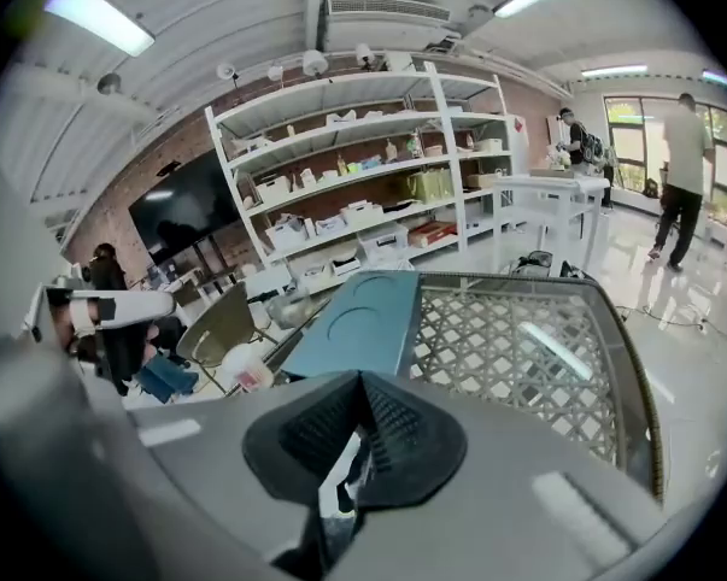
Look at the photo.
Is the point at (449, 247) farther from the camera than the point at (352, 162)?
Answer: Yep
Camera distance of the point at (257, 221), in meters? Tell me briefly.
Answer: 1.7 m or so.
Find the distance between the point at (335, 192) and the camera. Report lengths in meters. Tell me briefly.
Answer: Close to 1.9 m.
am i right that the point at (481, 316) is further from camera than the point at (217, 294)
Answer: Nope
If I drew a straight line from the point at (257, 221) to the point at (481, 316), how long would it be, in meters? Answer in a sentence.
Answer: I'd say 2.2 m.
